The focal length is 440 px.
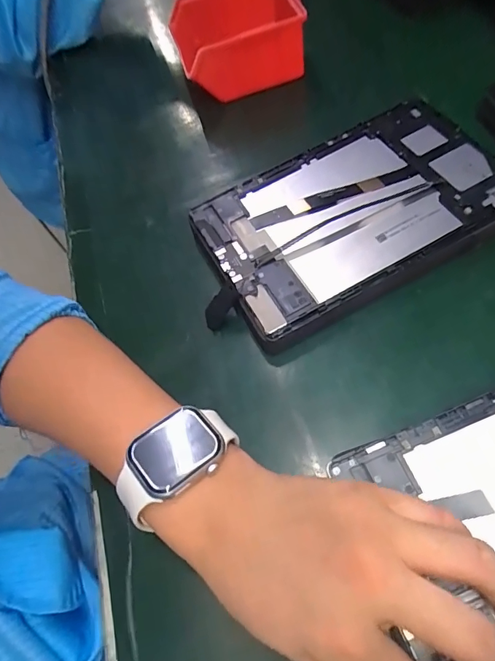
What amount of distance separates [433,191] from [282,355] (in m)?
0.18

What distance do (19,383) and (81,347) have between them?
0.04 metres

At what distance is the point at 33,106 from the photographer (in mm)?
633

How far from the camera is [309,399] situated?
31.0 centimetres

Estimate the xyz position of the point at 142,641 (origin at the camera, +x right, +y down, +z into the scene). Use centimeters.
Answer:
(-6.1, 18.2, 25.6)

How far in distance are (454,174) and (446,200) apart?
0.090 feet

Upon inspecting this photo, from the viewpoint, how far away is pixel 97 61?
0.58m

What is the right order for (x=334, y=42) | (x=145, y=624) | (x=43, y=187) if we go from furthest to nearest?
(x=43, y=187) > (x=334, y=42) > (x=145, y=624)

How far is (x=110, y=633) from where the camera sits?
0.856ft

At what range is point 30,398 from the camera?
0.865 feet

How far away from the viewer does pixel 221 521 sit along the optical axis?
0.22m

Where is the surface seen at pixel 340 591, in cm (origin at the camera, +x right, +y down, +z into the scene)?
(3.8, 10.6, 17.6)

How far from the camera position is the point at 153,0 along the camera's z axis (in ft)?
2.07

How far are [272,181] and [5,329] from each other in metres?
0.24

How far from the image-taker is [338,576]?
0.18 meters

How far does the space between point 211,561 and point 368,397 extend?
0.16 metres

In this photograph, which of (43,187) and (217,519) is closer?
(217,519)

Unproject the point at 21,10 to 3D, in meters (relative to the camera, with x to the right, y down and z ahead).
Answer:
(-0.247, -0.351, 0.489)

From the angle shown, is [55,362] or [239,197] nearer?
[55,362]

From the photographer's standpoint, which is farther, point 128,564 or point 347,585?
point 128,564

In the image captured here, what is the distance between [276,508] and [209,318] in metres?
0.17

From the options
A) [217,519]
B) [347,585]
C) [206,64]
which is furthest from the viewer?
[206,64]

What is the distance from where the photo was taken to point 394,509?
20.7cm
